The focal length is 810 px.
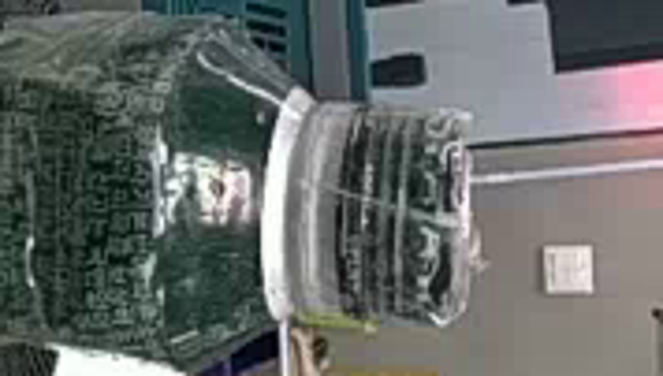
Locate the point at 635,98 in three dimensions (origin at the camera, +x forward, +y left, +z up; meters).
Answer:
(2.160, -0.818, 0.242)

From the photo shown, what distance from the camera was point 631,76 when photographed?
7.080ft

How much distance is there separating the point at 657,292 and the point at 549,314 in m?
0.285

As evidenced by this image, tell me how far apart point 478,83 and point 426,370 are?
0.823 meters

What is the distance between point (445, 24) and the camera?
7.612ft

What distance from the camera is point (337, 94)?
575 millimetres

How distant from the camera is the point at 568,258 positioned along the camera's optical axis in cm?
217.0

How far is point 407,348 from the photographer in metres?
2.304

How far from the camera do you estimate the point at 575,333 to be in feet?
7.104

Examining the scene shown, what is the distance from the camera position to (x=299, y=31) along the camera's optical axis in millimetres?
583

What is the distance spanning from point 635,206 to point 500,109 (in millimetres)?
444

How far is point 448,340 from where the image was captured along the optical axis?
2.267 metres

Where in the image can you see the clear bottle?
(87, 180)

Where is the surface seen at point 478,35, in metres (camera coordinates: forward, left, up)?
(2.282, -0.417, 0.434)
